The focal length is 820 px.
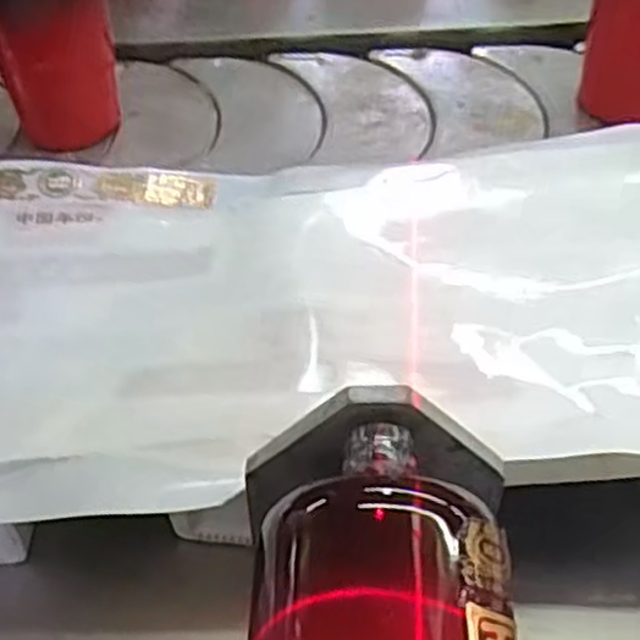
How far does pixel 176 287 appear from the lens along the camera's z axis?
17.87 inches

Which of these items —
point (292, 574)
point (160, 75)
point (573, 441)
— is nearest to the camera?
point (292, 574)

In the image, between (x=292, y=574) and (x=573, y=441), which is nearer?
(x=292, y=574)

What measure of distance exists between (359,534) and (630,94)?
1.458 feet

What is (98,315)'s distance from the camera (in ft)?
1.447

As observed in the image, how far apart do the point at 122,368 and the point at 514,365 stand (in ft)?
0.632

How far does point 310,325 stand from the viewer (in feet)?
1.385

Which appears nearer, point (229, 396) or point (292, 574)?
point (292, 574)

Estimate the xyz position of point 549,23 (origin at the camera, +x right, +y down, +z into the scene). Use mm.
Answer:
(167, -211, 686)

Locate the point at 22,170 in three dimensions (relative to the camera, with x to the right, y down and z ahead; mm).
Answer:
(-182, -88, 512)

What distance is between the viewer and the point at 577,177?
1.637ft

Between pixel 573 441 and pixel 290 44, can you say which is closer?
pixel 573 441

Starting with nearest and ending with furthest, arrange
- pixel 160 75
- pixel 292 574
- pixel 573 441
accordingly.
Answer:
pixel 292 574
pixel 573 441
pixel 160 75

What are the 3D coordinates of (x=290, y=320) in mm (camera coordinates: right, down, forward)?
(-16, 2, 425)

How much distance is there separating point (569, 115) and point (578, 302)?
23.2 cm

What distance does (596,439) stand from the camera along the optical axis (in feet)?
1.240

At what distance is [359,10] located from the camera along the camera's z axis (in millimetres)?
707

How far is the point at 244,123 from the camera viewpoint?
62.9 centimetres

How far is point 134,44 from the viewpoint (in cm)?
68.7

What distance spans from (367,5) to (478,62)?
106 mm

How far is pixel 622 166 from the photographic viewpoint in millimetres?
502

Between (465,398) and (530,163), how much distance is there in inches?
7.00

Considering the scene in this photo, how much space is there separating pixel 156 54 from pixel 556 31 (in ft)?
0.990
